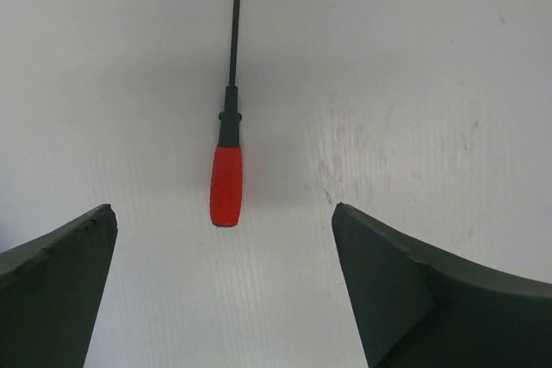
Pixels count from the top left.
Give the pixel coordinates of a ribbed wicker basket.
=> I can't find the ribbed wicker basket in this picture.
